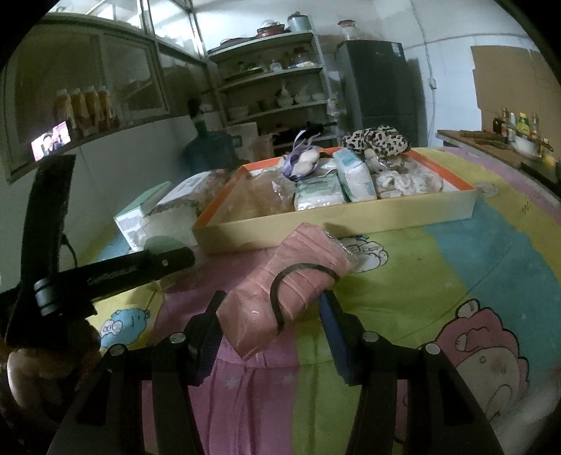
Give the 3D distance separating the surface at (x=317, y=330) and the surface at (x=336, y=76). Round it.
The distance is about 2.41 m.
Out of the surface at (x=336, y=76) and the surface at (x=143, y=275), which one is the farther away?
The surface at (x=336, y=76), I'd say.
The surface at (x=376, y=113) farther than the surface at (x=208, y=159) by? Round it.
The gap is 0.52 m.
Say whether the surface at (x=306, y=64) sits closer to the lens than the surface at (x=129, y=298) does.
no
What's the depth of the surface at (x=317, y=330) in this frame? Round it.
That's 0.13 m.
